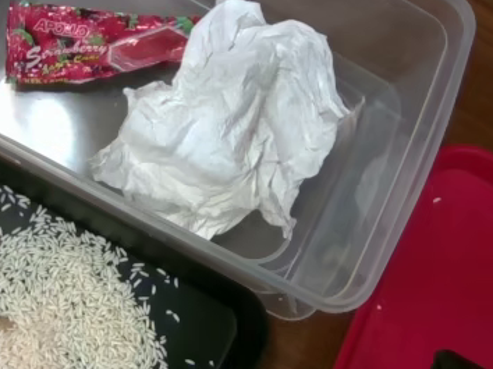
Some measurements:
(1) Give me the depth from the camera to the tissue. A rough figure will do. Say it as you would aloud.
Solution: Twenty-seven centimetres.
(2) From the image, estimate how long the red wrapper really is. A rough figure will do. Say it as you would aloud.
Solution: Eleven centimetres.
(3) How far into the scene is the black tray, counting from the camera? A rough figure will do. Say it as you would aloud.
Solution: Twenty-nine centimetres.
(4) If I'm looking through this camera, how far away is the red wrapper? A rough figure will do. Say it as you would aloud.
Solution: Thirty centimetres.
